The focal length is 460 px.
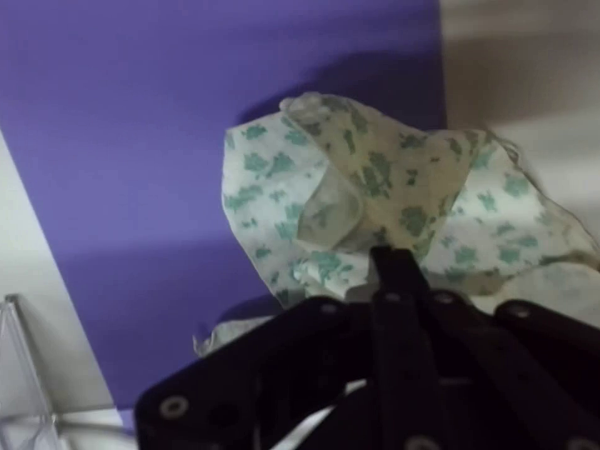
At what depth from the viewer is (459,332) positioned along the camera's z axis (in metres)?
0.105

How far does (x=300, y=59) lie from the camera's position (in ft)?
0.851

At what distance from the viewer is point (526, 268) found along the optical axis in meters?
0.295

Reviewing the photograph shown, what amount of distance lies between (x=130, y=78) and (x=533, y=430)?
261 mm

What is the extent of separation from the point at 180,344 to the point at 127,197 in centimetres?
11.1

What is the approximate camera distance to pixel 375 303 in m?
0.124

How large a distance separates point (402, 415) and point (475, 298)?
24.8 centimetres

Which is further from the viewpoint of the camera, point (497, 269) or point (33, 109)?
point (497, 269)

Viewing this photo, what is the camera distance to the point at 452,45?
0.838 feet

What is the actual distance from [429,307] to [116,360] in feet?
0.910

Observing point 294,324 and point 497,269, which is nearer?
point 294,324

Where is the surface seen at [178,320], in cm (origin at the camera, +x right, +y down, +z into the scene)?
(-8.4, 6.7, 32.0)

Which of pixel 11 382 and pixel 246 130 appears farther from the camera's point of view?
pixel 11 382

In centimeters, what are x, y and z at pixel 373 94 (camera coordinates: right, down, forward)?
(4.3, -7.6, 26.5)

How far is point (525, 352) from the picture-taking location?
0.095 meters

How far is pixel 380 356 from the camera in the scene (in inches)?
3.72

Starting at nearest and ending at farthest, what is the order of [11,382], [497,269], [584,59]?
[584,59]
[497,269]
[11,382]

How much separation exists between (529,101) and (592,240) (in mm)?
102

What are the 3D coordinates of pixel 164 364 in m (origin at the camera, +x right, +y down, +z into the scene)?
(-0.097, 0.101, 0.333)

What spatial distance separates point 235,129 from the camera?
0.269 meters

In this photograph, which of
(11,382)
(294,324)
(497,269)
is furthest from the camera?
(11,382)

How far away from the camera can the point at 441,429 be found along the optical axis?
0.072 metres

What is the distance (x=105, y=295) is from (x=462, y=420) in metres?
0.280
